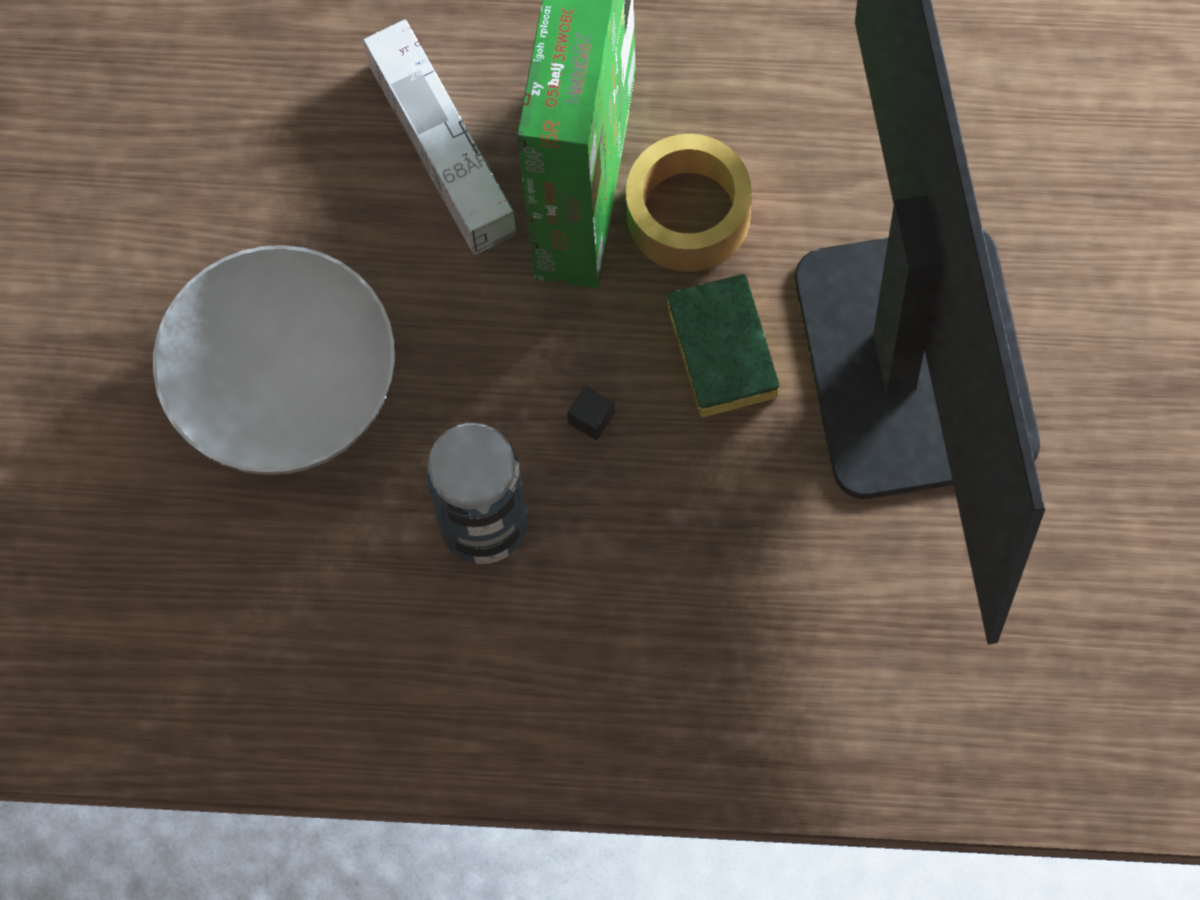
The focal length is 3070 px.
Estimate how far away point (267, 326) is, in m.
2.542
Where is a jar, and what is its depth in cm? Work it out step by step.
Pixel: (477, 493)
Edges: (433, 502), (521, 484)
Size in the image = √((521 − 433)² + (502 − 484)²) = 90 px
Physical size ≈ 6.8 cm
Depth = focal length × physical size / size in the image = 3070 × 6.8 / 90 = 232.0 cm
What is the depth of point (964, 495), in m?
2.341
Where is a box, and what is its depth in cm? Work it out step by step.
Pixel: (440, 137)
Edges: (381, 31), (498, 242)
Size in the image = √((498 − 381)² + (242 − 31)²) = 241 px
Physical size ≈ 20.6 cm
Depth = focal length × physical size / size in the image = 3070 × 20.6 / 241 = 262.4 cm
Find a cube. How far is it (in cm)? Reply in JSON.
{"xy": [591, 413], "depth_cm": 248.7}
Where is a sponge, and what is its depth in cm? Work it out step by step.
Pixel: (723, 345)
Edges: (705, 283), (741, 406)
Size in the image = √((741 − 705)² + (406 − 283)²) = 128 px
Physical size ≈ 10.9 cm
Depth = focal length × physical size / size in the image = 3070 × 10.9 / 128 = 261.4 cm
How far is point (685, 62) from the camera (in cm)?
261.8
